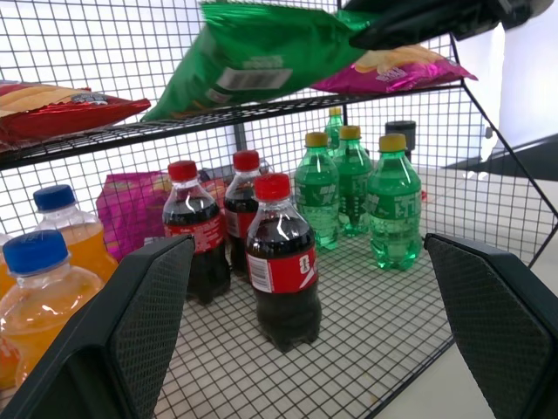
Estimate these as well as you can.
Find the distance between the point at (363,51) and the camera.
A) 8.8 inches
B) 15.0 inches
Answer: A)
Is the point at (277,79) less than 19 inches away from where the picture was taken?
A) Yes
B) No
Answer: A)
the point at (196,78) further from lens than the point at (202,356)
A) No
B) Yes
Answer: A)
The point at (222,55) or the point at (128,386): which one is farther away from the camera?
A) the point at (222,55)
B) the point at (128,386)
Answer: A)
How distant is the point at (128,386) from the point at (196,78)?
A) 7.1 inches
B) 24.0 inches
C) 10.7 inches
D) 16.0 inches
Answer: A)
How far off is the point at (5,301) from whoever took this picture?
A) 4.6 inches
B) 7.3 inches
Answer: B)
What's the 3D distance the point at (202,356) to the point at (363,51)?
A) 20.6 inches
B) 10.9 inches
Answer: B)
